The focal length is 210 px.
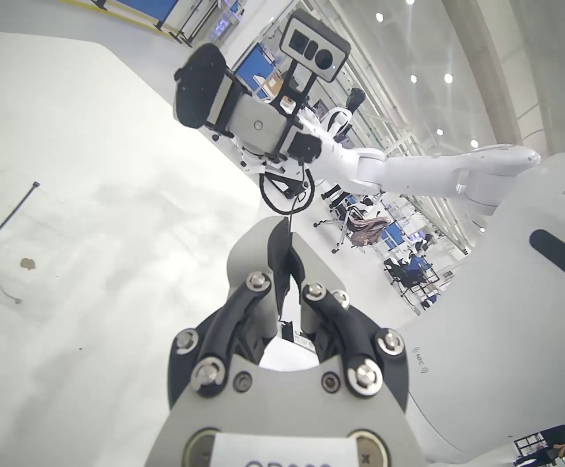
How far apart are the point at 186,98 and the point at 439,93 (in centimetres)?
584.9

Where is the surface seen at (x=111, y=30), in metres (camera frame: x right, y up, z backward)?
(-1.851, 2.126, -1.968)

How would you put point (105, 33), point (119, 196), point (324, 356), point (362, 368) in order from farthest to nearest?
point (105, 33) > point (119, 196) > point (324, 356) > point (362, 368)

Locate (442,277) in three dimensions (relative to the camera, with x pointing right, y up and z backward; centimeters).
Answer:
(333.5, -96.3, -445.2)

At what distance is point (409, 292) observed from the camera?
176.65 inches

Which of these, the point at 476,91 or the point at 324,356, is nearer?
the point at 324,356

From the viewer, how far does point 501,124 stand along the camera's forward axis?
12.614 ft

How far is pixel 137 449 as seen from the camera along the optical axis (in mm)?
167

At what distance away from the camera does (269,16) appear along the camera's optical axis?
3.385m

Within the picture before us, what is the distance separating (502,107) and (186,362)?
19.470 feet

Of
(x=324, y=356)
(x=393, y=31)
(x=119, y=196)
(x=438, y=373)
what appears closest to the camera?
(x=324, y=356)

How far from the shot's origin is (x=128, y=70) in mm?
529

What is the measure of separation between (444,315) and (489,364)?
0.270ft

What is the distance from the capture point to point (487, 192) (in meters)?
0.336

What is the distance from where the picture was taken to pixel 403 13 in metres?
3.487

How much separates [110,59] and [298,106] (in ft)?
1.941

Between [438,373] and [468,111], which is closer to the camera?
[438,373]

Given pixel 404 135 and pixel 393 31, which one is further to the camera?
pixel 404 135

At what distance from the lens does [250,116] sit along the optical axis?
0.185 m

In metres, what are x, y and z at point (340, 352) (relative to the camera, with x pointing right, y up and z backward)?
(0.018, -0.040, -0.071)

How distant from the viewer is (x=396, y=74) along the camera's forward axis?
427.2 cm

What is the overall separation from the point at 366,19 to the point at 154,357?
587.9 centimetres

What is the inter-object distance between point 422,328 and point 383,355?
1.116ft
